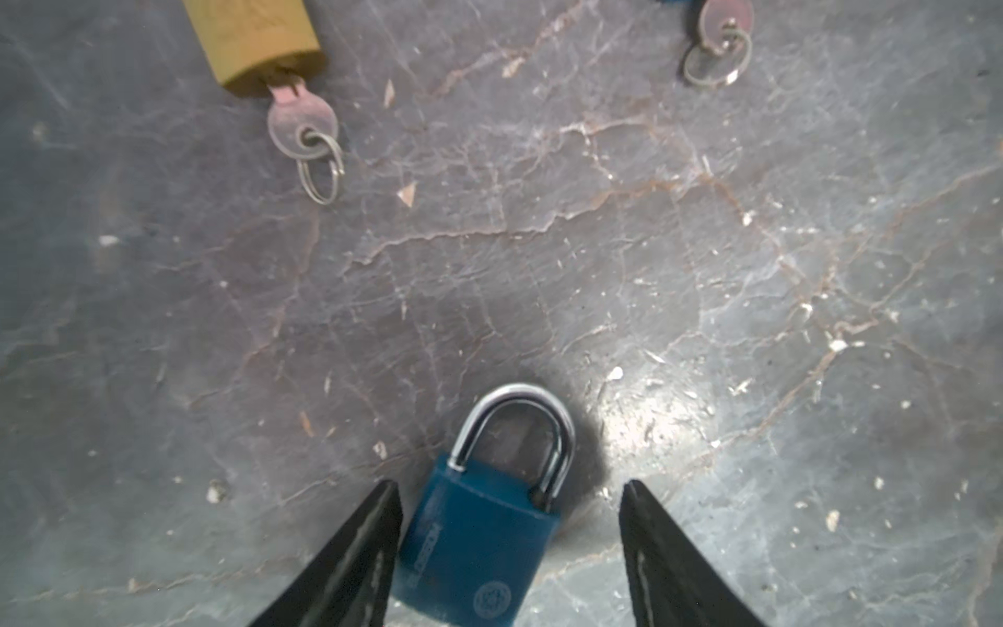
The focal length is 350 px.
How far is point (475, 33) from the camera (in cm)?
9.2
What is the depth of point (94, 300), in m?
0.091
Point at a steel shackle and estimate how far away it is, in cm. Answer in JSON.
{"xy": [531, 395], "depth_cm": 9.9}
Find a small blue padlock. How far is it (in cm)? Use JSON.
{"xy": [482, 527], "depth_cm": 9.0}
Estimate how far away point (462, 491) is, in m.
0.090
